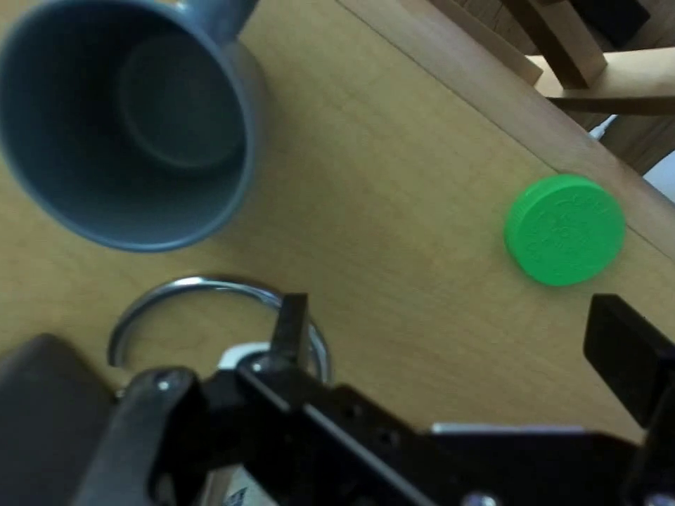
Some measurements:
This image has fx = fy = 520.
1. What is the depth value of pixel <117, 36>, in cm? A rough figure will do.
~22 centimetres.
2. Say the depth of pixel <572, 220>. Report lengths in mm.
~273 millimetres.
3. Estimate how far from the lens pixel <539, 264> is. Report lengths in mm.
~286 millimetres.
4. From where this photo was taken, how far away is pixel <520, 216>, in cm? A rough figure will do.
~28 centimetres.
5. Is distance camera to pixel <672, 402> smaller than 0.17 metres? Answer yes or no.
Yes.
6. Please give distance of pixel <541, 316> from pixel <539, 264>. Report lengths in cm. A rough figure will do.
~5 centimetres.
